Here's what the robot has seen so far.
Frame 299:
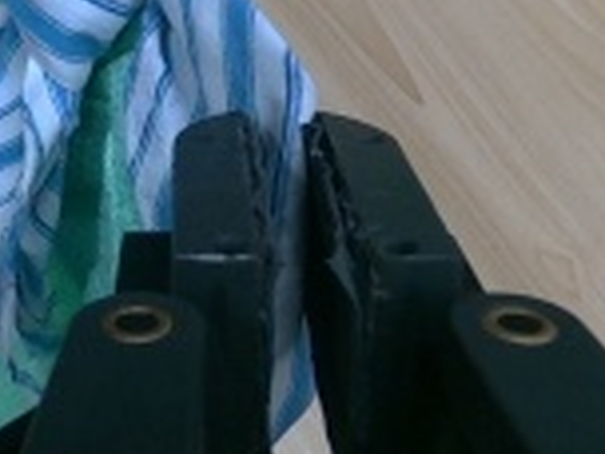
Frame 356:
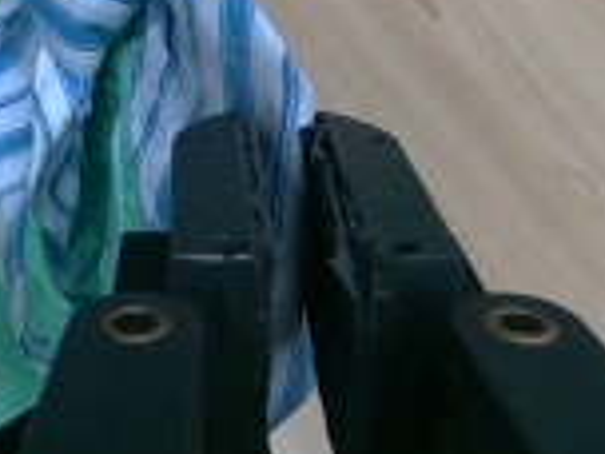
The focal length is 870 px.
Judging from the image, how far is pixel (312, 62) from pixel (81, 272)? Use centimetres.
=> 16.8cm
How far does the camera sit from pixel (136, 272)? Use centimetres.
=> 7.9cm
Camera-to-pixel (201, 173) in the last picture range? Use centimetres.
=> 8.1cm
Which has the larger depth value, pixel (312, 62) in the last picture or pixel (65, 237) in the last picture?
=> Pixel (312, 62) in the last picture
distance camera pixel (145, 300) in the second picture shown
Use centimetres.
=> 7.1cm
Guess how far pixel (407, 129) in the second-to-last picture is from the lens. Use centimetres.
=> 29.9cm
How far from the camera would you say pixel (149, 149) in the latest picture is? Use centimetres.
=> 9.8cm
